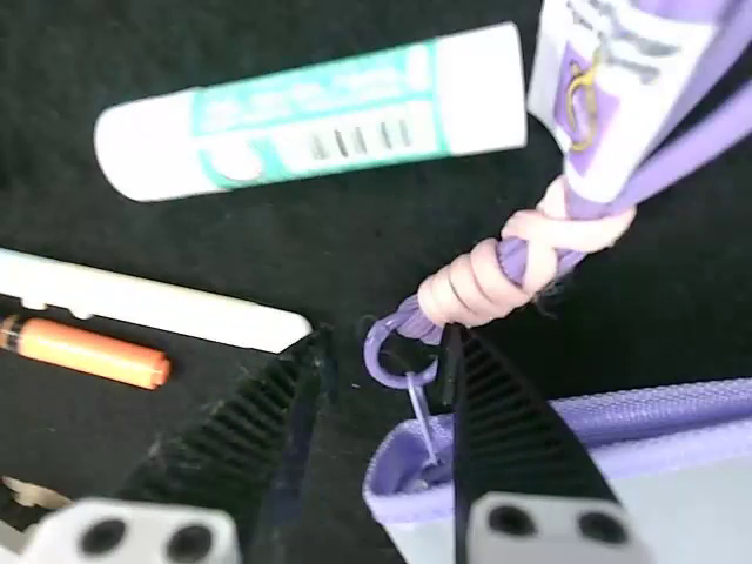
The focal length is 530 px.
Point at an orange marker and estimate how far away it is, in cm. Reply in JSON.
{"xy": [84, 350], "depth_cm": 15.9}
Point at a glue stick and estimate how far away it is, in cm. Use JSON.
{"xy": [310, 111], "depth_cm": 9.5}
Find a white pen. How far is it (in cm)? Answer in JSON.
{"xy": [141, 300], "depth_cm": 14.5}
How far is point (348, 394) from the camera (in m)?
0.159
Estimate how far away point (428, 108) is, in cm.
9.1
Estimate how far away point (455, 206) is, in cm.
11.9
